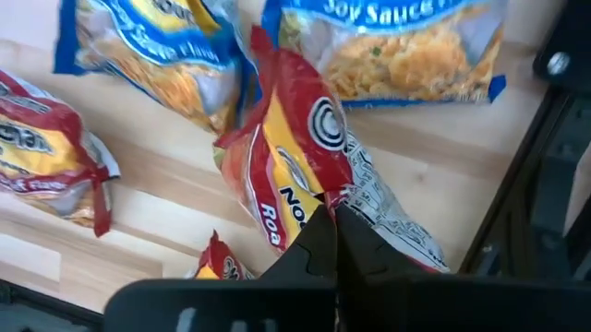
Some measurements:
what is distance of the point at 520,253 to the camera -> Roughly 16.7 cm
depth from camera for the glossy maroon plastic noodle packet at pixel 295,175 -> Roughly 11.0 cm
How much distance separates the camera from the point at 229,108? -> Roughly 17.4 cm
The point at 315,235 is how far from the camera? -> Roughly 7.9 cm
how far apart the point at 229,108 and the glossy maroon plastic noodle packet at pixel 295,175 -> Roughly 8.5 cm
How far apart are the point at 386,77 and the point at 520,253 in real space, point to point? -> Roughly 12.5 cm
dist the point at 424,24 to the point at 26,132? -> Roughly 23.6 cm
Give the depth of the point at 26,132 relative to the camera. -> Roughly 18.0 cm
